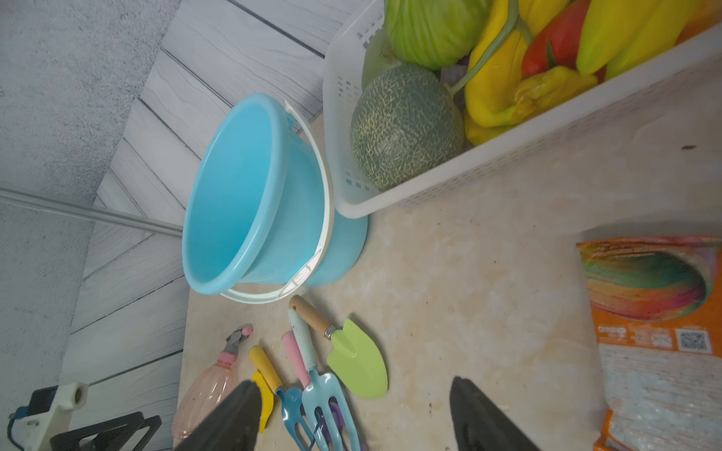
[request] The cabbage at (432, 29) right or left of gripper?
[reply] right
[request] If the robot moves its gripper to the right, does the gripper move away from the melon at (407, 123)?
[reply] no
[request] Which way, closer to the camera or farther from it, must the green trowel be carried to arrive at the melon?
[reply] closer
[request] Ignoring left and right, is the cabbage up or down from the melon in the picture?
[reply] up
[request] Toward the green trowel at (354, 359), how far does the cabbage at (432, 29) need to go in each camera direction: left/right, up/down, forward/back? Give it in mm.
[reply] left by 65; down by 312; forward by 128
